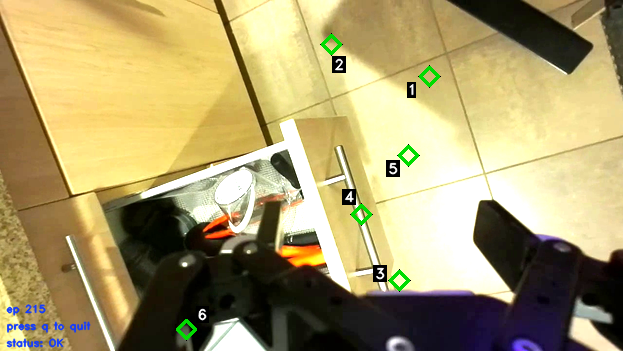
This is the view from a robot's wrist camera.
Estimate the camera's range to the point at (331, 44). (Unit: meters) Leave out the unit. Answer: 1.158
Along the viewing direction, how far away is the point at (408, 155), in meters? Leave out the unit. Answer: 1.149
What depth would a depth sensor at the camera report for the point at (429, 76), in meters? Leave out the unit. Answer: 1.090
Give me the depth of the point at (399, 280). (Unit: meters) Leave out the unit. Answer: 1.233
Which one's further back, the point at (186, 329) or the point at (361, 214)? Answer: point at (361, 214)
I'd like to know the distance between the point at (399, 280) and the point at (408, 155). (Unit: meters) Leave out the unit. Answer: 0.434
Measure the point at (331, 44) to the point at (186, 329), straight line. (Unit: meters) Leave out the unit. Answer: 1.172
